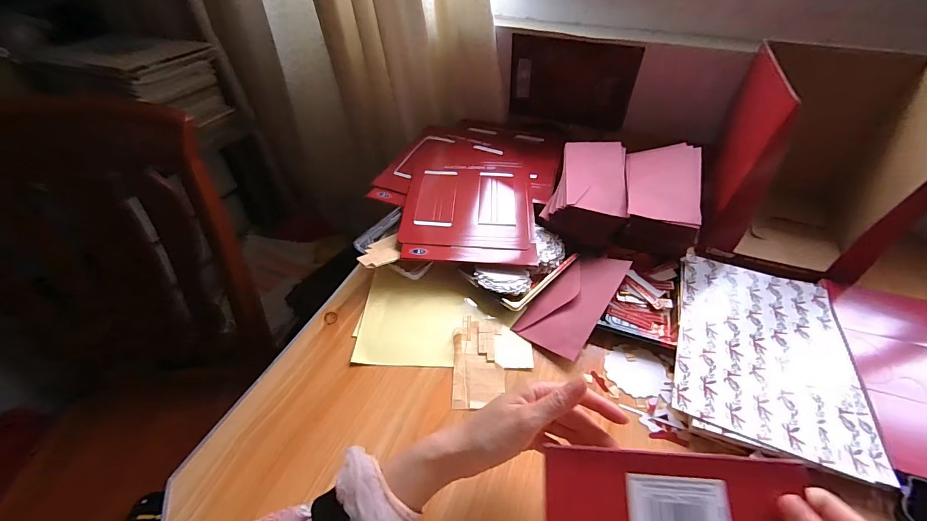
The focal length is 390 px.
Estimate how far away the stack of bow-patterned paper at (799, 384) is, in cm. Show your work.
Edge pixels: (672, 403), (896, 475)
Physical span ≈ 28.6 cm
Apparent span = sqrt((896 - 672)^2 + (475 - 403)^2) = 235 px
Distance from the camera = focal length * physical span / apparent span = 390 * 28.6 / 235 = 47.5 cm
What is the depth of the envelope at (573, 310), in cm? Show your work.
Edge pixels: (602, 257), (547, 351)
Physical span ≈ 14.7 cm
Apparent span = sqrt((602 - 547)^2 + (351 - 257)^2) = 109 px
Distance from the camera = focal length * physical span / apparent span = 390 * 14.7 / 109 = 52.6 cm
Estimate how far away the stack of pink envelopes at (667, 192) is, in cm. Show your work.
Edge pixels: (671, 145), (671, 255)
Physical span ≈ 17.2 cm
Apparent span = 255 - 145 = 110 px
Distance from the camera = focal length * physical span / apparent span = 390 * 17.2 / 110 = 61.0 cm
